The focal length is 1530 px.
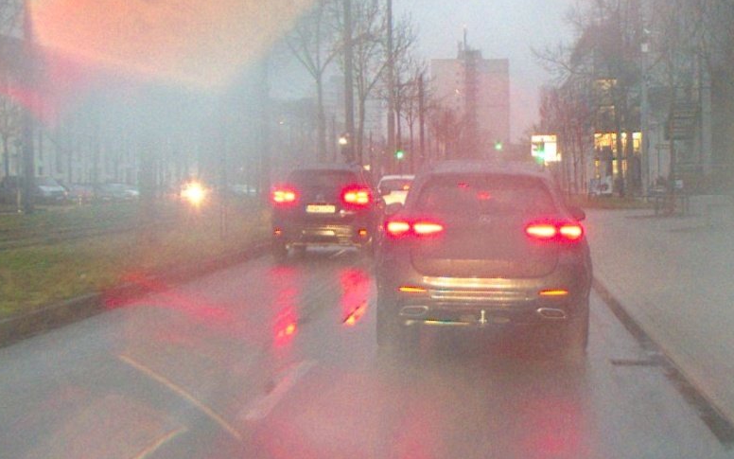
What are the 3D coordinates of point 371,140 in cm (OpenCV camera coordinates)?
(4, -68, 1232)

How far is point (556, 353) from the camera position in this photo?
40.4 feet

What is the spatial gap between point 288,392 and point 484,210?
240 centimetres

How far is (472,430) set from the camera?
12.3 m

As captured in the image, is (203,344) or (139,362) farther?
(203,344)

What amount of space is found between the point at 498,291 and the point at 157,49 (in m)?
14.6

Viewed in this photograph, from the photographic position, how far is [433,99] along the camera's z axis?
12.3m

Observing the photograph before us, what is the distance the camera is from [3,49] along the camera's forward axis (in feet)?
174

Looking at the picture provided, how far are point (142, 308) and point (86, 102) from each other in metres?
50.2

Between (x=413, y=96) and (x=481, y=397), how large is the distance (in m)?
2.36

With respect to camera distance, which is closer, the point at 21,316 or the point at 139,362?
the point at 139,362

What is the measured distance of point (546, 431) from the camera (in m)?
12.2

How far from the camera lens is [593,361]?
1223 centimetres

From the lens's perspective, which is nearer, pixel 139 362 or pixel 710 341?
pixel 139 362

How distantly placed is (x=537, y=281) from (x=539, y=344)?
1.68 feet

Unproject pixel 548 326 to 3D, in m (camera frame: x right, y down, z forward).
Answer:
(1.47, 0.75, 12.31)

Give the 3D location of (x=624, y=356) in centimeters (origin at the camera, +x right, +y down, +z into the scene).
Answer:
(208, 98, 1222)

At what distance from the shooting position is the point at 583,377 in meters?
12.2

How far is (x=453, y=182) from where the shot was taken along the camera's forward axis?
1238 cm

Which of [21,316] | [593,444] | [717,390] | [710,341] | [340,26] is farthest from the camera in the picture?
[340,26]

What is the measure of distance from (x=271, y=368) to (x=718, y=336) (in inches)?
169

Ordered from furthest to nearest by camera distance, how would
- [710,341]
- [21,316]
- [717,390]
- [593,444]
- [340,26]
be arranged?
[340,26], [21,316], [710,341], [593,444], [717,390]

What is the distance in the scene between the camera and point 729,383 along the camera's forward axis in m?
11.0
